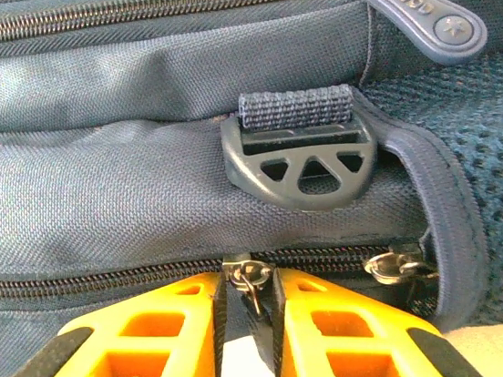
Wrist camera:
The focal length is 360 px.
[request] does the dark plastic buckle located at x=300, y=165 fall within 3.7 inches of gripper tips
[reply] yes
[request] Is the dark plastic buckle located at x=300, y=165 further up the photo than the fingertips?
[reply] yes
